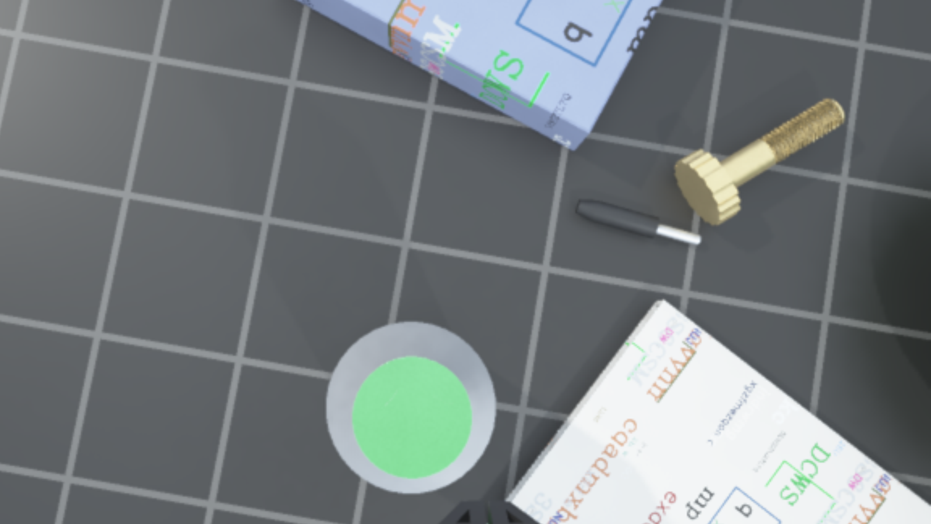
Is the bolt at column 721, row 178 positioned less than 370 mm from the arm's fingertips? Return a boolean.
True
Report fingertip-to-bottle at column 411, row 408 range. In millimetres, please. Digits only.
90
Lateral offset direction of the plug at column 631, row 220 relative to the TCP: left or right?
right
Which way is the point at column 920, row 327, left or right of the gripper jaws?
right
